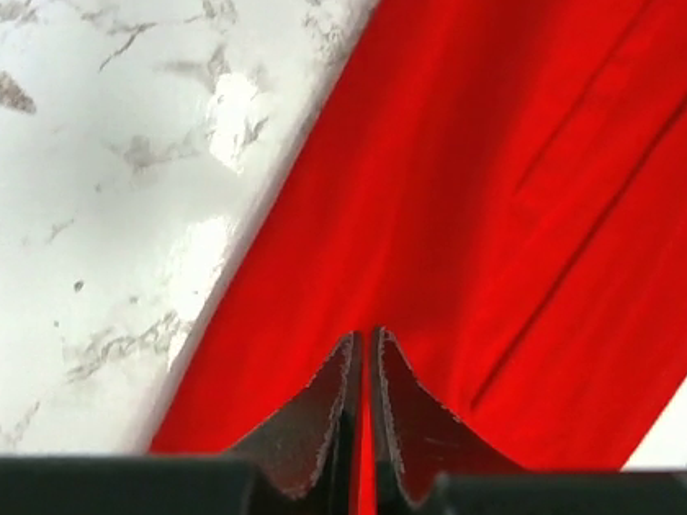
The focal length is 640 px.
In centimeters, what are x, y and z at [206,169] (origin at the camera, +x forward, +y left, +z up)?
(17.5, 3.7, 2.4)

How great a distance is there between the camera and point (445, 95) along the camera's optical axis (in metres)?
0.194

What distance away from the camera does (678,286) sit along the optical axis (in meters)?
0.277

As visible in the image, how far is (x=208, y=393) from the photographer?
20.2 centimetres

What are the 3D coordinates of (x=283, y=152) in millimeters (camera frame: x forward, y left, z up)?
(183, 17, 30)

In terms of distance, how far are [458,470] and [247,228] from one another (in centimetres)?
12.5

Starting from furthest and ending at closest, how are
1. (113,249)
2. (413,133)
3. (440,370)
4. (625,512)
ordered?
(440,370), (413,133), (113,249), (625,512)

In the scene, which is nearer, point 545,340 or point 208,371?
point 208,371

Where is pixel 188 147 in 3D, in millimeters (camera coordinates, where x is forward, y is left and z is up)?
(171, 41, 29)

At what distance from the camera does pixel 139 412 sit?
0.197m

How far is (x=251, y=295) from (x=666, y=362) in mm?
213

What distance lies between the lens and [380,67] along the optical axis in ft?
0.595

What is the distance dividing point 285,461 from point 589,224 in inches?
7.75

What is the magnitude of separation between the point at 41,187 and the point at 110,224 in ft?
0.062

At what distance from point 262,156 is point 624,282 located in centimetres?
16.6

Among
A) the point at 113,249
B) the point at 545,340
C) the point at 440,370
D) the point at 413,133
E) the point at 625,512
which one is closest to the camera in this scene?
the point at 625,512

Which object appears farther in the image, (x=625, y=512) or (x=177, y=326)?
(x=177, y=326)

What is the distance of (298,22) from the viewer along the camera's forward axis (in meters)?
0.170

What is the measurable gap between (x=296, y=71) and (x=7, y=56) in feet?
0.227

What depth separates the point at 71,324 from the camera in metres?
0.177

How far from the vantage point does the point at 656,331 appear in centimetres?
28.5

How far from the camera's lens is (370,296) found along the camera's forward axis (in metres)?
0.212

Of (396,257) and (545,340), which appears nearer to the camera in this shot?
(396,257)
